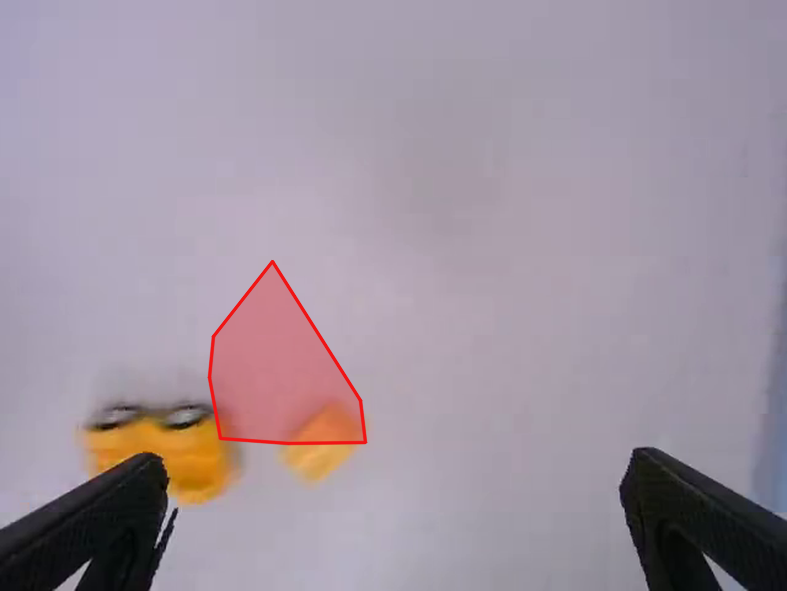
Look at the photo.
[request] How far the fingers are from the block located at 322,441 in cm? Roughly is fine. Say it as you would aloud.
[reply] twenty-three centimetres
